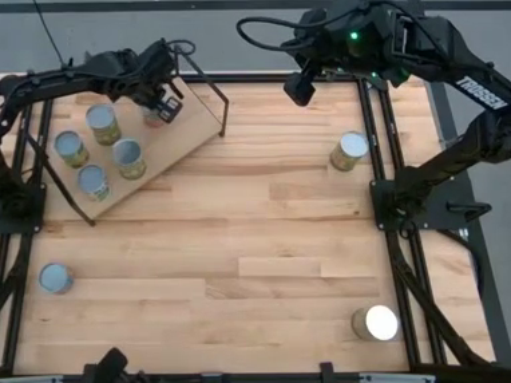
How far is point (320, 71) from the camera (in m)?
0.693
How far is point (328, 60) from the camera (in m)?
0.646
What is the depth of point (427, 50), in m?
0.538
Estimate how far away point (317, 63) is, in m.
0.667
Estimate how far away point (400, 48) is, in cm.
54.8
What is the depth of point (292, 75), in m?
0.657
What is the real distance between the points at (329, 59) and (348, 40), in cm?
8.6
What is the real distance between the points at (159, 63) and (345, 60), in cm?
37.3
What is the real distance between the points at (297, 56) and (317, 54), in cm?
5.4
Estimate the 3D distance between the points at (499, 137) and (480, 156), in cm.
6.5
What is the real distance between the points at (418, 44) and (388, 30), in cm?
4.3
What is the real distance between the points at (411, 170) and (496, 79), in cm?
34.3
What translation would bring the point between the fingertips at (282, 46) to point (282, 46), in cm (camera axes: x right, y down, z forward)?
-0.2, 0.2, -1.0
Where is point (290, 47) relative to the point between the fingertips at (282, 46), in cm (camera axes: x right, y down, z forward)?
0.8, 0.9, -3.1
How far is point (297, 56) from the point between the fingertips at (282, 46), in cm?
7.8
